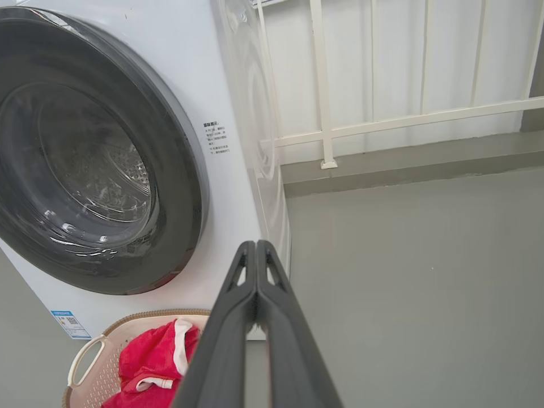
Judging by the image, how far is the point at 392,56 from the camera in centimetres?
129.4

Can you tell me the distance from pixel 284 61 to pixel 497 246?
1096 mm

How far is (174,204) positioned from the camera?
1.435 feet

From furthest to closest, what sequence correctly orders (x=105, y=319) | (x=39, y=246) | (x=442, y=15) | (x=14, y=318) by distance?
(x=442, y=15), (x=14, y=318), (x=105, y=319), (x=39, y=246)

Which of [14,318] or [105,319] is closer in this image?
[105,319]

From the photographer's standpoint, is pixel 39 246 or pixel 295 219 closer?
pixel 39 246

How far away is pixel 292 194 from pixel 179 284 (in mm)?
876

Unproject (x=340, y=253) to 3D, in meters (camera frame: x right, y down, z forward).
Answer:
(0.225, 0.165, 0.935)

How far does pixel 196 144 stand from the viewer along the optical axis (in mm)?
424

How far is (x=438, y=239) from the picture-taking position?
920 millimetres

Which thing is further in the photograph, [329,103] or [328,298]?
[329,103]

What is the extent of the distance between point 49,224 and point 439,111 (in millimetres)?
1535

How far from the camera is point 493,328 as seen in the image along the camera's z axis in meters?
0.609

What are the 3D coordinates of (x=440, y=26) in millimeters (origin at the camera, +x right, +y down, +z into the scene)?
(684, -723, 1227)

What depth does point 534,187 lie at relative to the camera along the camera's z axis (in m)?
1.088

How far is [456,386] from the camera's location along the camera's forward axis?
513 millimetres

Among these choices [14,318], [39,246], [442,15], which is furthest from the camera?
[442,15]

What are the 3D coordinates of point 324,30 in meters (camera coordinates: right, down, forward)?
(0.220, -0.746, 1.270)

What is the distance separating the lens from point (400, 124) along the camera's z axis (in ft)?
4.401

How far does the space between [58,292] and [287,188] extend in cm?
99.1

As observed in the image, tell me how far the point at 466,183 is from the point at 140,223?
126.2 centimetres

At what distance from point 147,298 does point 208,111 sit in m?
0.438

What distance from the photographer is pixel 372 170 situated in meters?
1.315
